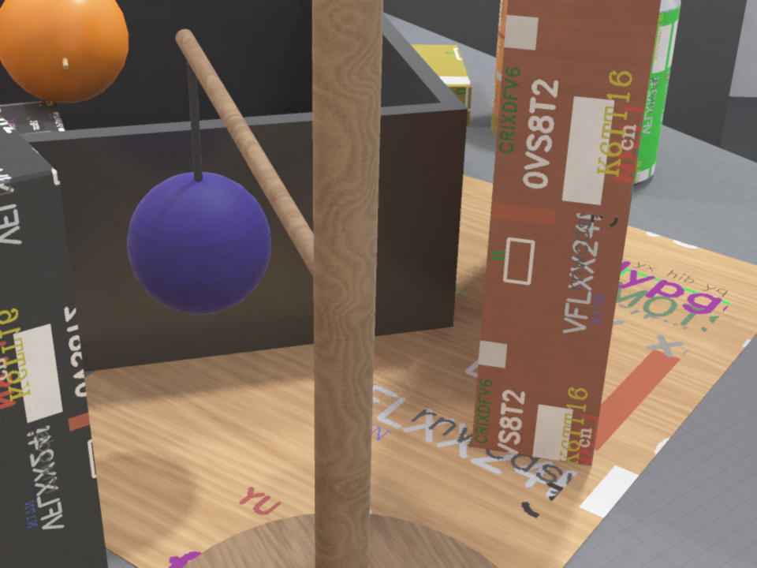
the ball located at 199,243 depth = 42.8cm
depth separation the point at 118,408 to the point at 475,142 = 28.3cm
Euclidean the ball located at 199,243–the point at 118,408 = 13.2cm
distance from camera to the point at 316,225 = 30.2cm
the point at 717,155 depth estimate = 79.8cm
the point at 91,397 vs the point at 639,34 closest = the point at 639,34
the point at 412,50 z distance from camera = 60.5cm
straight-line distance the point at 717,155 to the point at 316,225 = 56.2cm
